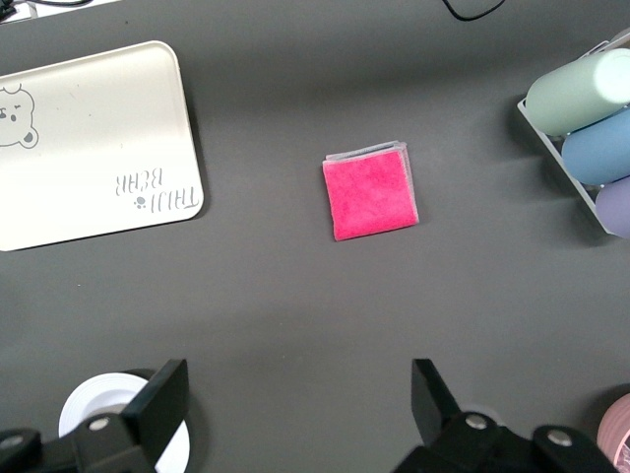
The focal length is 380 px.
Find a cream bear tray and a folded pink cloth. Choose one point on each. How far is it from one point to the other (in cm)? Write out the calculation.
Cream bear tray: at (94, 148), depth ≈ 59.4 cm
Folded pink cloth: at (370, 191), depth ≈ 53.6 cm
Difference in the image plane ≈ 43.2 cm
Depth difference = 59.4 - 53.6 = 5.8 cm
Total distance = sqrt(difference in the image plane^2 + depth difference^2) = sqrt(43.2^2 + 5.8^2) = 43.6 cm
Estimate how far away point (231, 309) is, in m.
0.596
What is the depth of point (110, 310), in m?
0.620
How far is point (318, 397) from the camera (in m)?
0.594
